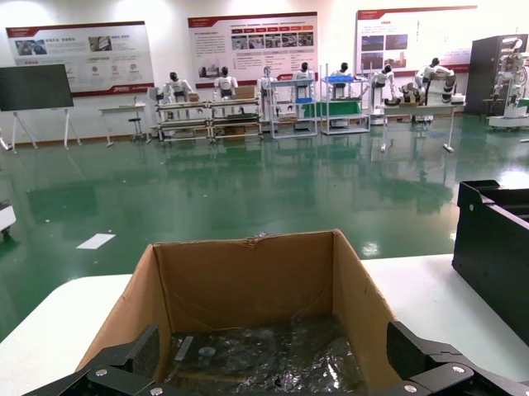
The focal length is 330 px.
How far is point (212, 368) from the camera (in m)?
0.377
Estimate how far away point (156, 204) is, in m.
3.295
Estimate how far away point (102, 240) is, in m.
2.563
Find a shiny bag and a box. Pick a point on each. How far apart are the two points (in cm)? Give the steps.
Shiny bag: pixel (273, 359), depth ≈ 38.2 cm
Box: pixel (249, 276), depth ≈ 42.6 cm
Offset in the image plane ≈ 9.3 cm
Depth offset = 42.6 − 38.2 = 4.4 cm
Distance = √(offset in the image plane² + depth offset²) = √(9.3² + 4.4²) = 10.3 cm
